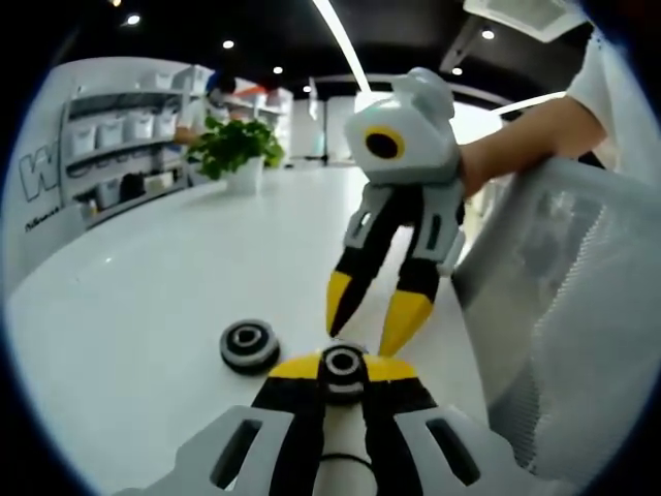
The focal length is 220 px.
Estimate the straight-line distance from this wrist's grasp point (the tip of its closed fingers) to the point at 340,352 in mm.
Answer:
8

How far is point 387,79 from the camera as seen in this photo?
3496 millimetres

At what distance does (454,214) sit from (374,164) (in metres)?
0.066

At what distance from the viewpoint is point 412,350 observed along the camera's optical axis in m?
0.149

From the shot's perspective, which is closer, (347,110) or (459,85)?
(459,85)

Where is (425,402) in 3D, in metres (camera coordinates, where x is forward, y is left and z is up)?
(0.062, -0.032, -0.054)

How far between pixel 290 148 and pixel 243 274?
532.5 cm

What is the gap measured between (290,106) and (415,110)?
5.425 meters

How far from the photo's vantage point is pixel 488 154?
177 millimetres

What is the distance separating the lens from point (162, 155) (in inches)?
74.37

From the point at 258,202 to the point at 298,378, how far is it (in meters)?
0.590

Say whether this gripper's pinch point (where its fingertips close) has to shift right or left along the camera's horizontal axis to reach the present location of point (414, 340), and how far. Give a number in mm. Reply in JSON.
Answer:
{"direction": "right", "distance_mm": 59}

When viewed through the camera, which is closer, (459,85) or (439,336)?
(439,336)

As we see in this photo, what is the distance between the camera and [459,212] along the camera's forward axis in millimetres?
130

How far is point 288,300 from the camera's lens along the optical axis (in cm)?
20.3

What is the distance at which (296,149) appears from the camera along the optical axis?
4.804 metres

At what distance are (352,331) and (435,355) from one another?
69mm

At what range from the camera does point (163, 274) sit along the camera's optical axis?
230 mm

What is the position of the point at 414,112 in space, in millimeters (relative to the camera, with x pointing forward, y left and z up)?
(107, -47, 86)

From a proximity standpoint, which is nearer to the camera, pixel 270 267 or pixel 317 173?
pixel 270 267

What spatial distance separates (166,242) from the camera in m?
0.329

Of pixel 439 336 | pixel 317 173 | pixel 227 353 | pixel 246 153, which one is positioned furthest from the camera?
pixel 317 173

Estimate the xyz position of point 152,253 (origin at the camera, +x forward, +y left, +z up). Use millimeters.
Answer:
(285, 324, 0)

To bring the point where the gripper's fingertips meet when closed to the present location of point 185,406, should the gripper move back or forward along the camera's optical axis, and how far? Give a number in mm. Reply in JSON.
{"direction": "back", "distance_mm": 25}

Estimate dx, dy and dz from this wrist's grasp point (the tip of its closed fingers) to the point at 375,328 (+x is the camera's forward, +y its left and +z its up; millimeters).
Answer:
(57, -28, -3)

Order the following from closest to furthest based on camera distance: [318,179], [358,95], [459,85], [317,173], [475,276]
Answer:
1. [475,276]
2. [318,179]
3. [317,173]
4. [459,85]
5. [358,95]

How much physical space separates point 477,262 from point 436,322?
10.5 cm
